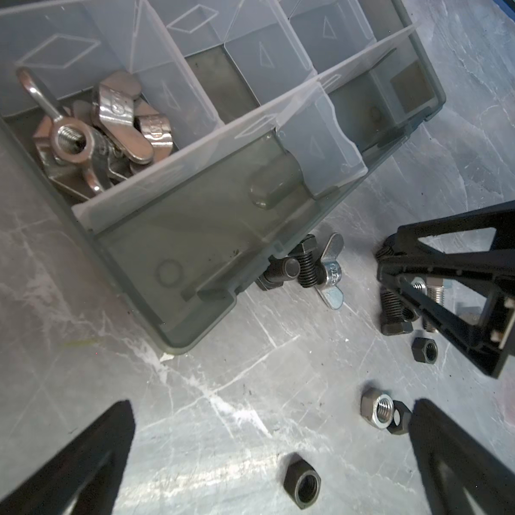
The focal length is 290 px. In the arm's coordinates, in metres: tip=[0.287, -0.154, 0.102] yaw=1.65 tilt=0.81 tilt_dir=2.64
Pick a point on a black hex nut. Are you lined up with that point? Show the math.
Black hex nut: pixel (425, 349)
Going straight down, the gripper lands at: (194, 370)
Offset right in the image ≈ 0.204 m
Offset up in the image ≈ -0.001 m
Image right, in the arm's axes = (cos(yaw), sin(yaw)) = (cos(1.65), sin(1.65)) = (-0.079, 0.997)
Image up, in the arm's axes = (-sin(yaw), cos(yaw)) = (-0.997, -0.079)
Move = offset right × image right + offset up × image up = 0.204 × (-0.079, 0.997) + (-0.001) × (-0.997, -0.079) = (-0.015, 0.203) m
New position = tip + move = (0.287, -0.154) + (-0.015, 0.203) = (0.272, 0.049) m
Length of the move = √((-0.015)² + 0.203²) = 0.204 m
Lined up (within 0.02 m)? 0.204 ≥ 0.02, so no
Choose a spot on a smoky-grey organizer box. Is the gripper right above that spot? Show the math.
Smoky-grey organizer box: pixel (304, 95)
Going straight down, the gripper lands at: (194, 370)
Offset right in the image ≈ 0.046 m
Offset up in the image ≈ 0.153 m
Image right, in the arm's axes = (cos(yaw), sin(yaw)) = (cos(1.65), sin(1.65)) = (-0.079, 0.997)
Image up, in the arm's axes = (-sin(yaw), cos(yaw)) = (-0.997, -0.079)
Move = offset right × image right + offset up × image up = 0.046 × (-0.079, 0.997) + 0.153 × (-0.997, -0.079) = (-0.156, 0.034) m
New position = tip + move = (0.287, -0.154) + (-0.156, 0.034) = (0.131, -0.120) m
Length of the move = √((-0.156)² + 0.034²) = 0.160 m
Lined up (within 0.02 m)? 0.160 ≥ 0.02, so no
